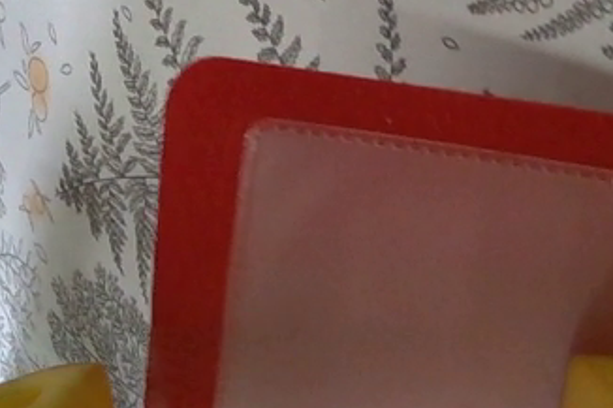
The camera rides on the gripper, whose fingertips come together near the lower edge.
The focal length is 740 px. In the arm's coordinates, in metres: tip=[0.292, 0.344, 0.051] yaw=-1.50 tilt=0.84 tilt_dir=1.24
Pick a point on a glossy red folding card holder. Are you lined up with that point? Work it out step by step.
Glossy red folding card holder: pixel (392, 258)
Going straight down, the gripper lands at: (338, 395)
Error right in the image ≈ 0.006 m
Error up in the image ≈ 0.020 m
Image right, in the arm's axes = (cos(yaw), sin(yaw)) = (cos(-1.50), sin(-1.50)) = (0.071, -0.997)
Image up, in the arm's axes = (-sin(yaw), cos(yaw)) = (0.997, 0.071)
Move = error right × image right + error up × image up = 0.006 × (0.071, -0.997) + 0.020 × (0.997, 0.071) = (0.020, -0.005) m
New position = tip + move = (0.292, 0.344) + (0.020, -0.005) = (0.312, 0.339) m
Length of the move = √(0.020² + (-0.005)²) = 0.021 m
Lined up (within 0.02 m)? 0.021 ≥ 0.02, so no
